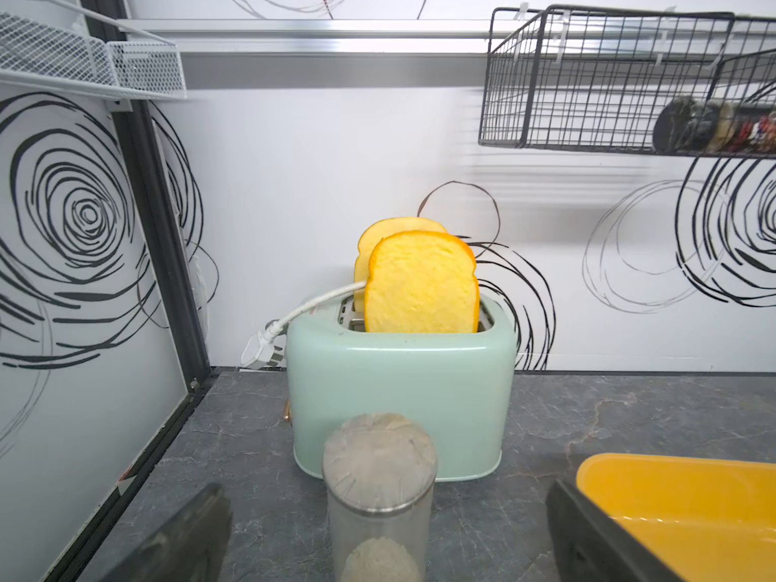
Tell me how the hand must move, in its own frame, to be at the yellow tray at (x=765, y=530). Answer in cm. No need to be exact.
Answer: Go 35 cm right, 24 cm down and 13 cm forward.
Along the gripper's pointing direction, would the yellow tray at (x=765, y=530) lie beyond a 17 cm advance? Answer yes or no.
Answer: no
